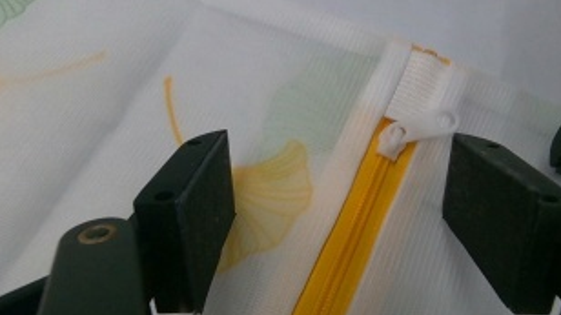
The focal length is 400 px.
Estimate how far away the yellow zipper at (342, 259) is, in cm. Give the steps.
Real span ≈ 1.1 cm
Edges: (322, 250), (362, 268)
Span in pixels = √((362 - 322)² + (268 - 250)²) = 44 px
Distance from the camera = focal length · real span / span in pixels = 400 · 1.1 / 44 = 10.0 cm
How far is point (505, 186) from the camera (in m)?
0.076
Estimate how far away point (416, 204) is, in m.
0.109
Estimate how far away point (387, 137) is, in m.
0.113
